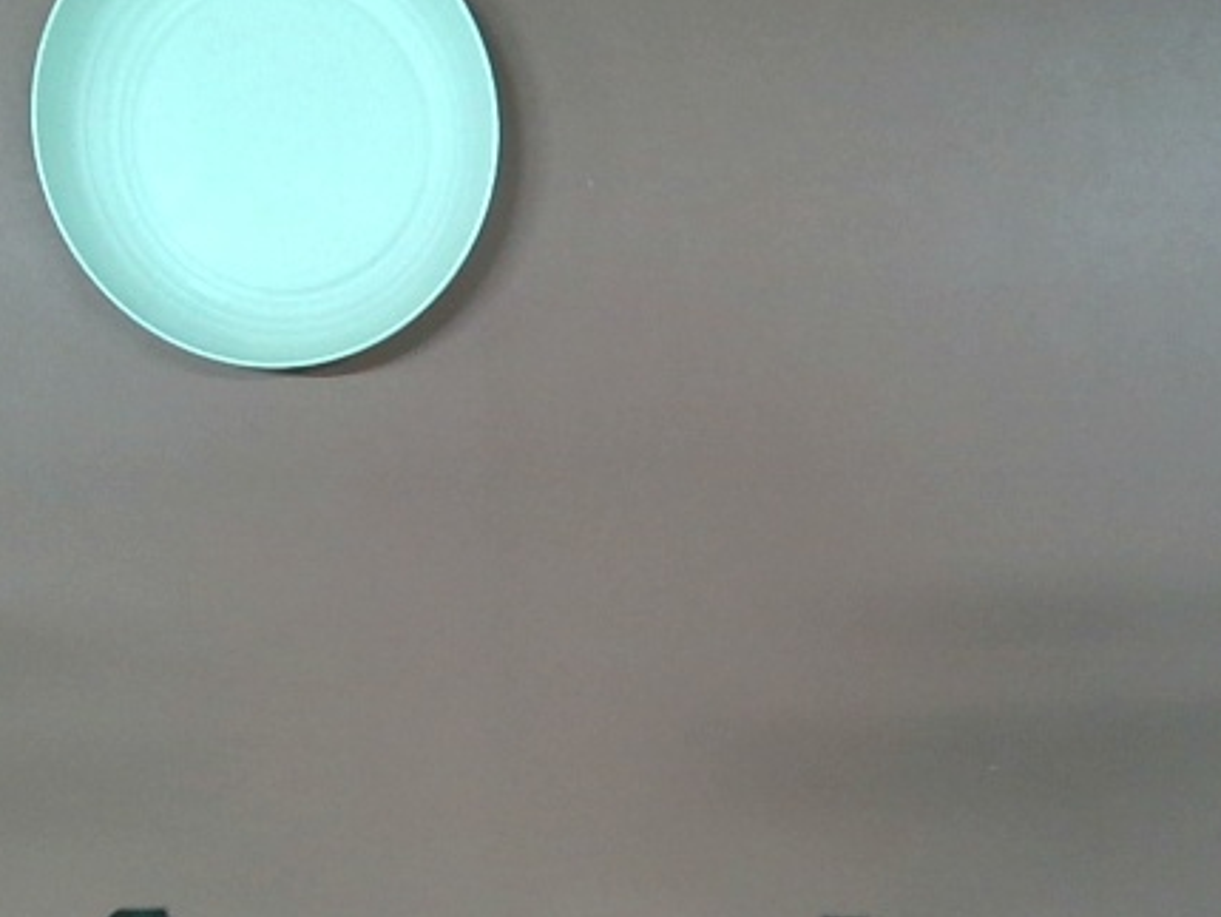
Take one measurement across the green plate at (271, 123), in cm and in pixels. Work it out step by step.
Physical span ≈ 22.7 cm
Opposite edges: (32, 122), (498, 122)
Span in pixels = 498 - 32 = 466 px
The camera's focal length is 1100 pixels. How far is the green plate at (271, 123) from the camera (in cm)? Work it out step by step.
Depth = focal length × physical span / span in pixels = 1100 × 22.7 / 466 = 53.6 cm
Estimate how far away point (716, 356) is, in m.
0.57
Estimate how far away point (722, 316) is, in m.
0.56
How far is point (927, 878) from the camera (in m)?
0.62
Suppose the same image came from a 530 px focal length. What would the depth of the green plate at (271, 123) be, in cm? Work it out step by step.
Depth = focal length × physical span / span in pixels = 530 × 22.7 / 466 = 25.8 cm
